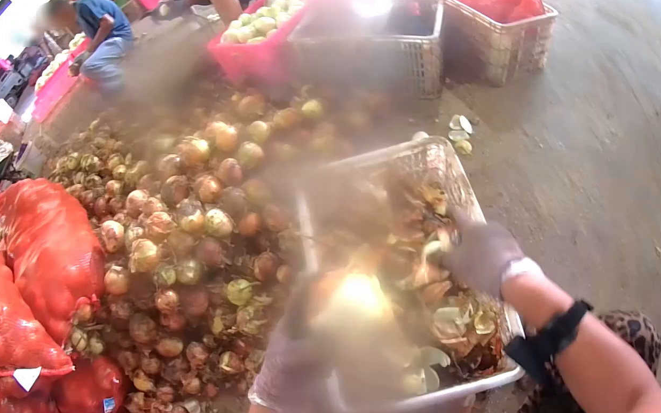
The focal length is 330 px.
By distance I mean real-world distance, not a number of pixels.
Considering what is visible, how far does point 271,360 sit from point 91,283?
0.744 m

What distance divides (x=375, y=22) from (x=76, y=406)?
167.3cm

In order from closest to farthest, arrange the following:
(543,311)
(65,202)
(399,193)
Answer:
(543,311) < (399,193) < (65,202)

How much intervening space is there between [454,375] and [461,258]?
33.5 centimetres

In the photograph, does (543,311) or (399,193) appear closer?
(543,311)

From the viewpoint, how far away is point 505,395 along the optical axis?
23.95 inches

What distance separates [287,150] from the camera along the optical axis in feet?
3.149

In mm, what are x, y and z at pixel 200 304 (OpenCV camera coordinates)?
(-358, 255, 816)

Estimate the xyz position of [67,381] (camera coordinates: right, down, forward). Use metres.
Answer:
(-0.818, 0.482, 0.646)

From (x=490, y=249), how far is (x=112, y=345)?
104.9 cm

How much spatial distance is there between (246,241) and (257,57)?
2.420ft

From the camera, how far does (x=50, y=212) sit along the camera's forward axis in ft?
2.704

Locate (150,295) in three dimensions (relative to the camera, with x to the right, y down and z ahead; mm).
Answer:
(-496, 225, 779)

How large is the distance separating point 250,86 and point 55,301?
101.6 centimetres

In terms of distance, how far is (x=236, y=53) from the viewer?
3.928 ft

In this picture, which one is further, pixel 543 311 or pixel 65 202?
pixel 65 202

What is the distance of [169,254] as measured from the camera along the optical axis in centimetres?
78.0

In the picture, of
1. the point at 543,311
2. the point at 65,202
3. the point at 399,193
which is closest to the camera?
the point at 543,311

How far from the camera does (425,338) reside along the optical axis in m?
0.574

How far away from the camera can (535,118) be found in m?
0.979

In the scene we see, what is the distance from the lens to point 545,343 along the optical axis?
0.268 metres

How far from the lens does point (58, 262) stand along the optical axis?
2.267ft
